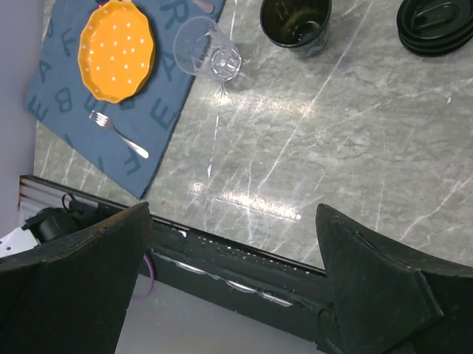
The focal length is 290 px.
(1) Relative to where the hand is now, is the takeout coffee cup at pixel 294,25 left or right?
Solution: The takeout coffee cup at pixel 294,25 is positioned to the gripper's right.
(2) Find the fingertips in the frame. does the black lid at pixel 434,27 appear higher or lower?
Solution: The black lid at pixel 434,27 is higher in the frame.
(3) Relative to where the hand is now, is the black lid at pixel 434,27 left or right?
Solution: The black lid at pixel 434,27 is positioned to the gripper's right.
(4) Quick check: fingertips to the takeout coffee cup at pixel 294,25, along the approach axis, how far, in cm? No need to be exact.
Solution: The fingertips would come level with the takeout coffee cup at pixel 294,25 after a forward move of 37 cm.
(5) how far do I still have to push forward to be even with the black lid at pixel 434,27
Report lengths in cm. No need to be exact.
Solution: In the pointing direction, the distance still to close between the jaws and the black lid at pixel 434,27 is 29 cm.
